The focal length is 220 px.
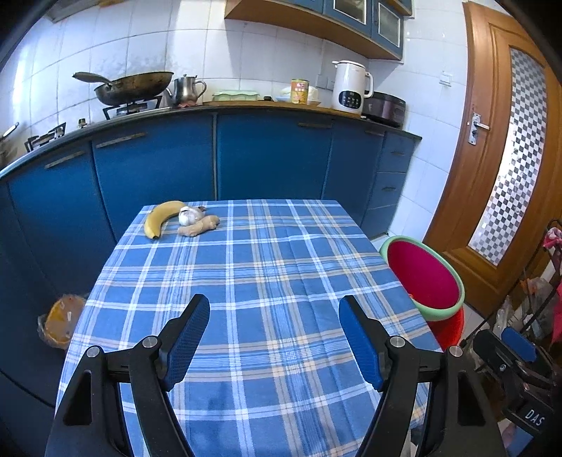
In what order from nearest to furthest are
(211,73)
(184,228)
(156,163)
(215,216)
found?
(184,228), (215,216), (156,163), (211,73)

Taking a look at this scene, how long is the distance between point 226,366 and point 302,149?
73.8cm

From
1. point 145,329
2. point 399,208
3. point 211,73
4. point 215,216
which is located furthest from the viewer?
point 399,208

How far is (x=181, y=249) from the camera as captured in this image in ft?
1.256

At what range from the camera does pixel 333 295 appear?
32.3 centimetres

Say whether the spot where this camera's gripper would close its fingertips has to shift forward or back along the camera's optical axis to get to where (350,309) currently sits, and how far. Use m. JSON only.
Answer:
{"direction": "back", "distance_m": 0.030}

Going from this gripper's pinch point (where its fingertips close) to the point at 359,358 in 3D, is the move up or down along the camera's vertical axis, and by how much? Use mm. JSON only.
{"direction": "down", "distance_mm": 18}

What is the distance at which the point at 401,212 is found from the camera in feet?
4.446

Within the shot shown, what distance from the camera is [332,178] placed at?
0.912 m

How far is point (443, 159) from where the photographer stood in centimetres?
96.3

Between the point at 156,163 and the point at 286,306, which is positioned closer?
the point at 286,306

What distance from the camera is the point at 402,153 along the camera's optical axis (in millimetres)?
1070

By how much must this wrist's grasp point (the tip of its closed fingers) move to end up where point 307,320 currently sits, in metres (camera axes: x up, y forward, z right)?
(-0.074, 0.151, 0.043)

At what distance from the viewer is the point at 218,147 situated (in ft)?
1.985

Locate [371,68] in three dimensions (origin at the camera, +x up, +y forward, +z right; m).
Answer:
(1.298, 1.133, 0.714)

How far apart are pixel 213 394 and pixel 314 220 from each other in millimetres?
418

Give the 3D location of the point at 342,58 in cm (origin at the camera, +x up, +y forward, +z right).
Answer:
(122.6, 103.0, 44.7)

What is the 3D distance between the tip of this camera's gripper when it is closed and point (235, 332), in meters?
0.160

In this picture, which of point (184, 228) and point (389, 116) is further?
point (389, 116)

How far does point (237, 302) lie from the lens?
296mm

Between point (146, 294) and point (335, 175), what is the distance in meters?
0.863

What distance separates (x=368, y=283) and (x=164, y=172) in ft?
1.980

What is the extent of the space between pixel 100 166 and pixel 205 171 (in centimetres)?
33.7

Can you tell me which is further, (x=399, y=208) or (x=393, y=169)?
(x=399, y=208)

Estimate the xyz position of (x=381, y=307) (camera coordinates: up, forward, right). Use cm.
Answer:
(-10.6, 30.4, 16.7)

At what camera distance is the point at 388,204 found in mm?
1286

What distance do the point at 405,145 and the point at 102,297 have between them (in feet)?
4.841
